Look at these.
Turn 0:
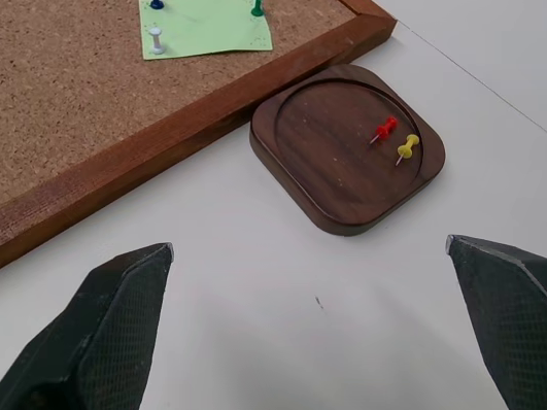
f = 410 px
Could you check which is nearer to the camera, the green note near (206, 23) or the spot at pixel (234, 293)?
The spot at pixel (234, 293).

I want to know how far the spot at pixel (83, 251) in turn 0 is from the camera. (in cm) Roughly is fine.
18 cm.

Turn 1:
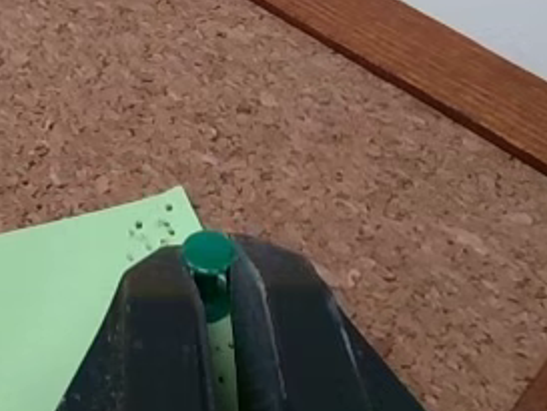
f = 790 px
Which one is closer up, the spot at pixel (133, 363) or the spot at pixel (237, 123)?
The spot at pixel (133, 363).

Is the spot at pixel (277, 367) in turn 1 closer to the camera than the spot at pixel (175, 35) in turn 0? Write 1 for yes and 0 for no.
1

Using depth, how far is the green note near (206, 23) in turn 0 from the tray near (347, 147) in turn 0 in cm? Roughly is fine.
11 cm.

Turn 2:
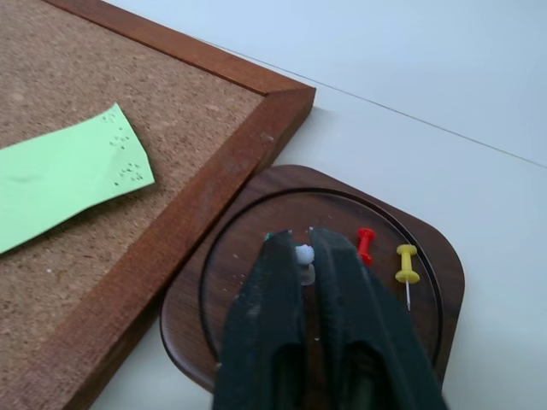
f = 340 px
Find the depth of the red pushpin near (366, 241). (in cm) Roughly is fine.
13 cm.

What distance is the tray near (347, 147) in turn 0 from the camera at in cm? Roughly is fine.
21 cm.

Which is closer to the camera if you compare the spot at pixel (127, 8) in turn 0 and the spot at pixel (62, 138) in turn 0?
The spot at pixel (62, 138) in turn 0.

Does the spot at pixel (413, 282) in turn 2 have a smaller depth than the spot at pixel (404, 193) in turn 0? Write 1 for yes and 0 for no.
1

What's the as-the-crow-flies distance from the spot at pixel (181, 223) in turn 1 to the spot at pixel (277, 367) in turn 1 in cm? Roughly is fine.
4 cm.

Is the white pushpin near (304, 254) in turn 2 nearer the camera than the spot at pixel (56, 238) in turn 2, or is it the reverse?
The white pushpin near (304, 254) in turn 2.

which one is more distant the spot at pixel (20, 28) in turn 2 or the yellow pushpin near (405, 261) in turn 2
The spot at pixel (20, 28) in turn 2.

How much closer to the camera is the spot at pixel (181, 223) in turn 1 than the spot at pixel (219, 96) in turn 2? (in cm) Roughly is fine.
5 cm.

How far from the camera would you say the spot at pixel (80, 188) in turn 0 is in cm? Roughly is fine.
18 cm.

